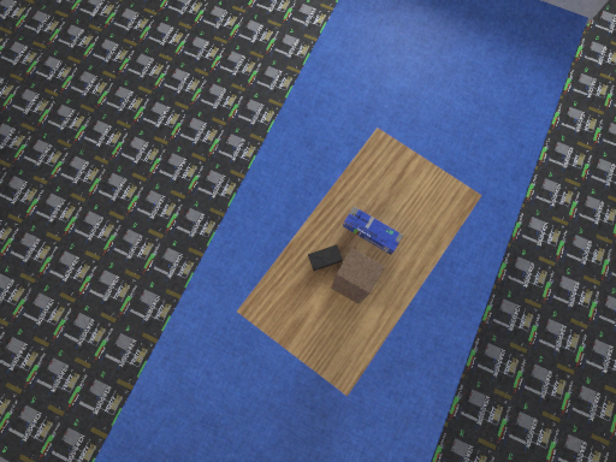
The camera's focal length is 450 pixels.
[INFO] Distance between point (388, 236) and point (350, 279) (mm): 220
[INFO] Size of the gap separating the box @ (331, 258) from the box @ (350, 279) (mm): 11
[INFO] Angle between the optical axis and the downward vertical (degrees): 15
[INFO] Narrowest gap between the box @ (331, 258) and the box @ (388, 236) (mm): 48
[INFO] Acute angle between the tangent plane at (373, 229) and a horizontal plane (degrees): 1
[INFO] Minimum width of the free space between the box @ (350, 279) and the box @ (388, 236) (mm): 78
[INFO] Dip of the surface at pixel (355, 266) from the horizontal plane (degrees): 0
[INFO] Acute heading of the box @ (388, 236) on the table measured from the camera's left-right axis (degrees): 32
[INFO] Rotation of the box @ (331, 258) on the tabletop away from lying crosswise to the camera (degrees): 19
